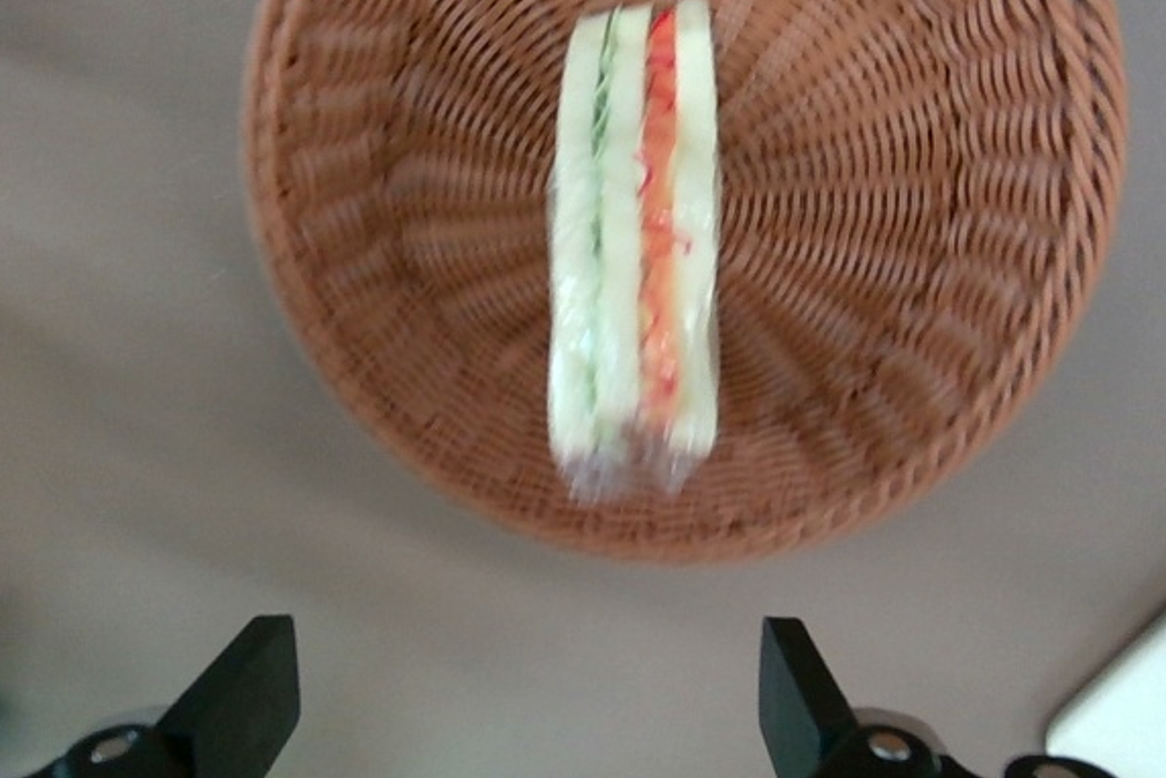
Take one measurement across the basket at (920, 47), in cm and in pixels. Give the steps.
Actual size ≈ 29.0 cm
Opposite edges: (255, 218), (1112, 218)
Size in the image = 1112 - 255 = 857 px
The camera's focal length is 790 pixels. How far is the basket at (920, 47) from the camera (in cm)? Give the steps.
Depth = focal length · actual size / size in the image = 790 · 29.0 / 857 = 26.7 cm
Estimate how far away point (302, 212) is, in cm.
29.7
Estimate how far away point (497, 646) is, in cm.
44.8
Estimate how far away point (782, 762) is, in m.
0.131
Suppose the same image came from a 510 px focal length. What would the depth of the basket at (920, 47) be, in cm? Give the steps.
Depth = focal length · actual size / size in the image = 510 · 29.0 / 857 = 17.3 cm
